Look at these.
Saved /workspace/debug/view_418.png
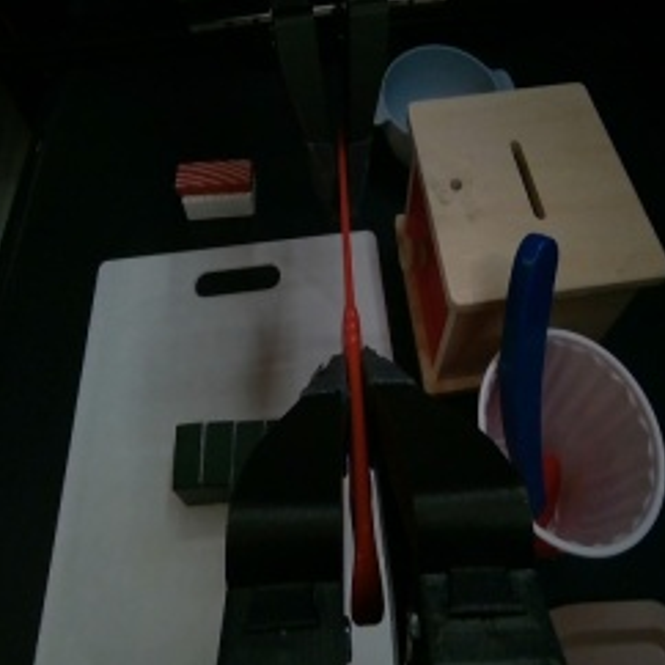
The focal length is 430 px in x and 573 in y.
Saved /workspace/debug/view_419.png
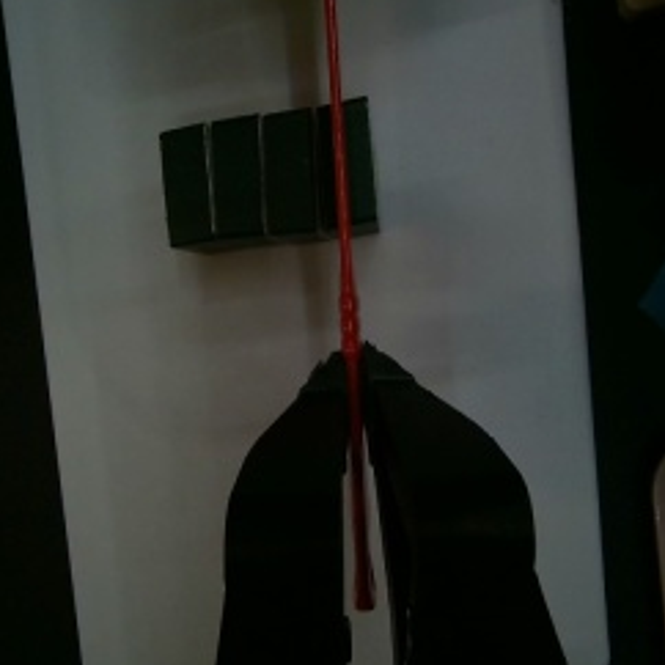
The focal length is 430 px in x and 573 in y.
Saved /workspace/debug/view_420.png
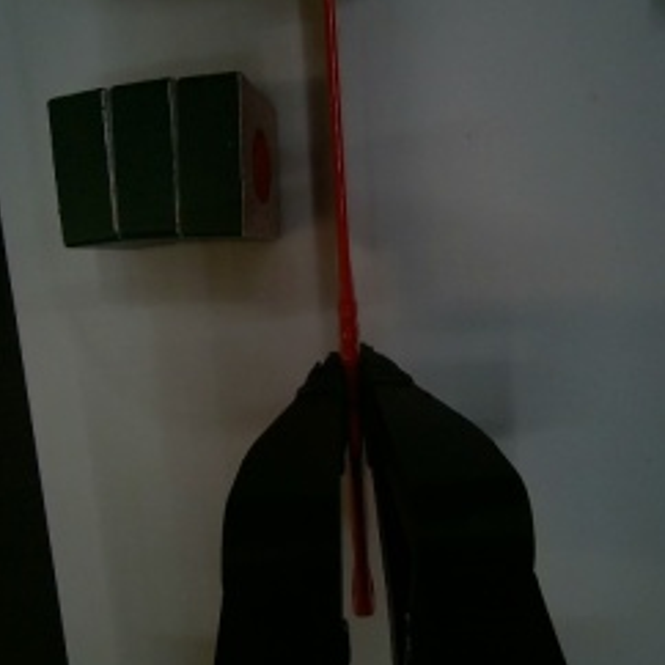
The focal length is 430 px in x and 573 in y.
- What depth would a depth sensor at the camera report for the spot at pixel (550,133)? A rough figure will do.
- Measured from the camera, the spot at pixel (550,133) is 14cm away.
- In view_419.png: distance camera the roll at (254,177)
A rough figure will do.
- The image puts the roll at (254,177) at a depth of 17cm.
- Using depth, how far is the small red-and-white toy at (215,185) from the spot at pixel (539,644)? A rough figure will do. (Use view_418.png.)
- The Euclidean distance from the small red-and-white toy at (215,185) to the spot at pixel (539,644) measures 40cm.
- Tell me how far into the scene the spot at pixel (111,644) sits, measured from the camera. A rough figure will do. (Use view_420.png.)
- The distance from the camera to the spot at pixel (111,644) is 19cm.
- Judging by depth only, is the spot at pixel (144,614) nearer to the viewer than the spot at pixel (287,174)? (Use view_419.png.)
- No
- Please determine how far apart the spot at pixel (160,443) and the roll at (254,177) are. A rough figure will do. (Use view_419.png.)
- Measured point to point, the spot at pixel (160,443) and the roll at (254,177) are 13cm apart.
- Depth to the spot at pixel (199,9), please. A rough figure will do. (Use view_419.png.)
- Along the camera's viewing axis, the spot at pixel (199,9) is 21cm out.
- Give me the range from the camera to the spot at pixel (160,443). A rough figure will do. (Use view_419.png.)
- The z-distance from the camera to the spot at pixel (160,443) is 23cm.
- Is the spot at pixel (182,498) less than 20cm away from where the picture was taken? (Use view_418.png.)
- No
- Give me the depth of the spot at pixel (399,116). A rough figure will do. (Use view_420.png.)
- The spot at pixel (399,116) sits 15cm from the camera.
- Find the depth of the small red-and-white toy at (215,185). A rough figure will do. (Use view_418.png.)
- The small red-and-white toy at (215,185) has a depth from the camera of 41cm.
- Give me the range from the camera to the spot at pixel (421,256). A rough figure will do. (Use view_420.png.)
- The spot at pixel (421,256) has a depth from the camera of 16cm.
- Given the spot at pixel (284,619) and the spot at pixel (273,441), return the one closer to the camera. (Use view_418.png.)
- Of the two, the spot at pixel (284,619) and the spot at pixel (273,441), the one nearest the camera is the spot at pixel (284,619).
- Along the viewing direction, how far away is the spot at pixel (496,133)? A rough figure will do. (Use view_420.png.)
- The range from the camera to the spot at pixel (496,133) is 15cm.
